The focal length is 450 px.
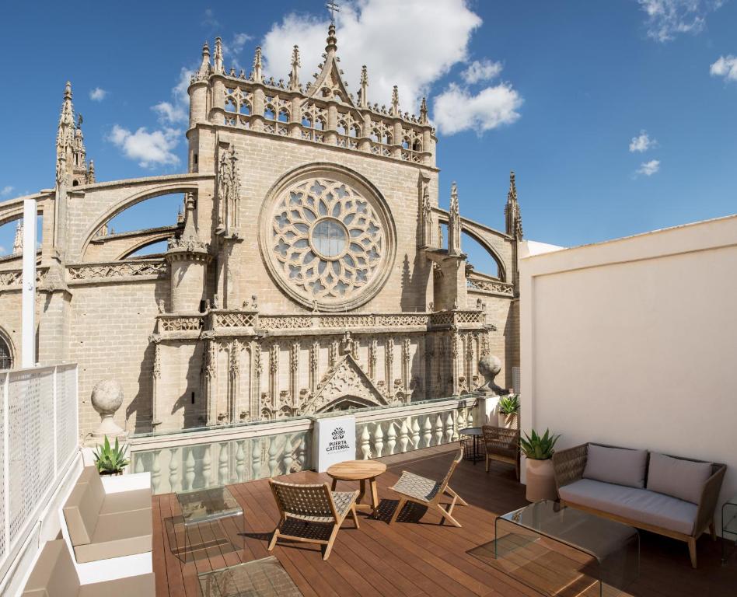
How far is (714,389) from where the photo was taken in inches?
205

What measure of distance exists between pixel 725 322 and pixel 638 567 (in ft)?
9.46

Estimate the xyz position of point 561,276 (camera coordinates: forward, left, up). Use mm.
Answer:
(6727, -2867, 329)

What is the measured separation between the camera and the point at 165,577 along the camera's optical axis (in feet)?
13.4

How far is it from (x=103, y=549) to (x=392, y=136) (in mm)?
20354

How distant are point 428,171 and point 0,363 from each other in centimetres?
1784

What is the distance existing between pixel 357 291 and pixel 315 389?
4861 millimetres

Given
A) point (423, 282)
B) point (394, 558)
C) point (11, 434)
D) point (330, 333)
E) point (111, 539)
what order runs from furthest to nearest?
point (423, 282) → point (330, 333) → point (394, 558) → point (111, 539) → point (11, 434)

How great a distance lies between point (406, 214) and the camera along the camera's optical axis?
2045 cm

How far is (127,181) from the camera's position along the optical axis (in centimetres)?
1568

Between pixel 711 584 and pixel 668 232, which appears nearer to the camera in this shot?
pixel 711 584

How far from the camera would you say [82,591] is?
3.13 m

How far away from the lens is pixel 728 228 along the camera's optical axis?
5.09 meters

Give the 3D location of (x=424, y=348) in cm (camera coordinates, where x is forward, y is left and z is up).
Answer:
(1870, -233, -207)

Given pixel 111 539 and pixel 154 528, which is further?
pixel 154 528

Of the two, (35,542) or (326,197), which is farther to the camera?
(326,197)

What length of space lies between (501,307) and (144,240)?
1588 cm

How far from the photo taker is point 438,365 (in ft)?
60.4

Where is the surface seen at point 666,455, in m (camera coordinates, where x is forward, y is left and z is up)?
(5.45, -3.59, -1.88)

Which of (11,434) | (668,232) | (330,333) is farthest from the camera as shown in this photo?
(330,333)

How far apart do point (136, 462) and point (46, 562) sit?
3444mm

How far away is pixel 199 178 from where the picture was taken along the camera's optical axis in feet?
54.4

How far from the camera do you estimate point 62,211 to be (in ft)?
47.6
